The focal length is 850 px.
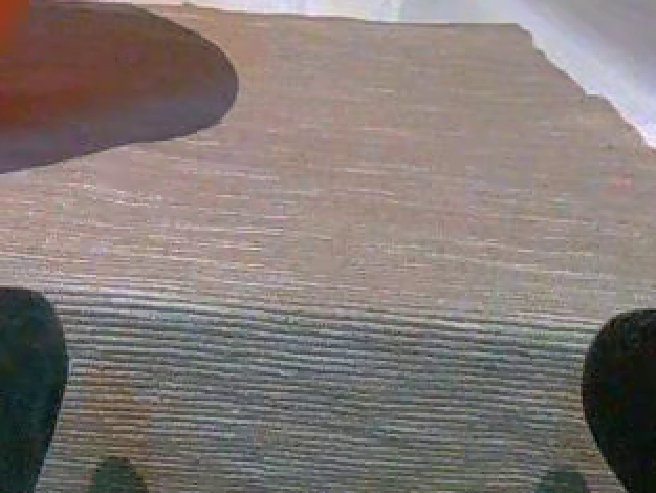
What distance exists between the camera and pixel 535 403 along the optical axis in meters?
0.130

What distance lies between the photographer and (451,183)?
17.8cm

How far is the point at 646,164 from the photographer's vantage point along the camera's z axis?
0.652 feet

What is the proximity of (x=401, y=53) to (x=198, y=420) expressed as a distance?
18.0cm

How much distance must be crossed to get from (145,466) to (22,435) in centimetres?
5.7

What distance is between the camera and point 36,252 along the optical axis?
0.134 meters

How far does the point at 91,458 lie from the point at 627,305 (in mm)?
89

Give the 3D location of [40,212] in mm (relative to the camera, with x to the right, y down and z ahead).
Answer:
(-51, -6, 148)

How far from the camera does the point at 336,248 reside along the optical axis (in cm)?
14.5

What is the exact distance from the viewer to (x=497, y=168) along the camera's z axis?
18.8 centimetres

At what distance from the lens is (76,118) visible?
0.645 feet

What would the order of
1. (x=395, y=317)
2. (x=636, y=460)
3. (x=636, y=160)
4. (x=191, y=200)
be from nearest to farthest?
1. (x=636, y=460)
2. (x=395, y=317)
3. (x=191, y=200)
4. (x=636, y=160)

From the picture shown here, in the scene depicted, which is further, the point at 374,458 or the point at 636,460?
the point at 374,458

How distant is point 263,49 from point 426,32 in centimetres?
7.2

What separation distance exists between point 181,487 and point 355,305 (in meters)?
0.044

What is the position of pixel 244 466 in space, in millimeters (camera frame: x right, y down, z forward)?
(-14, 36, 136)

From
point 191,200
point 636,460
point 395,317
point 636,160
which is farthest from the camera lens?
point 636,160

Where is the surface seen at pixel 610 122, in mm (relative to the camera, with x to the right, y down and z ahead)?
(72, -31, 226)

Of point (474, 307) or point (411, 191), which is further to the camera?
point (411, 191)

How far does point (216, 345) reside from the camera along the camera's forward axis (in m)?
0.125

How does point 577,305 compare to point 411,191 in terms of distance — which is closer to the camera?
point 577,305

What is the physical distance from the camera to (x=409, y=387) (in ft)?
0.422
